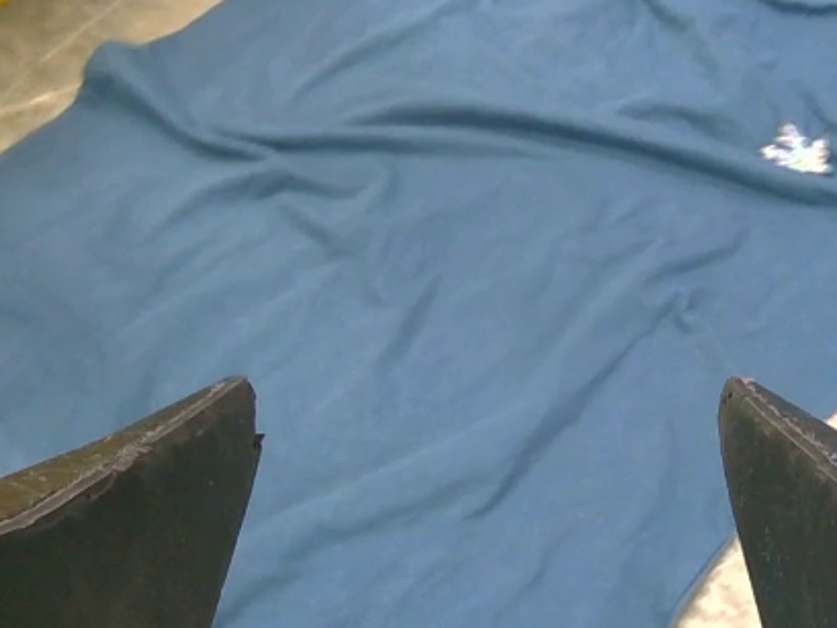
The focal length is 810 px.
* **the garment at pixel (488, 226) along-axis distance ahead of gripper:** 25.0 centimeters.
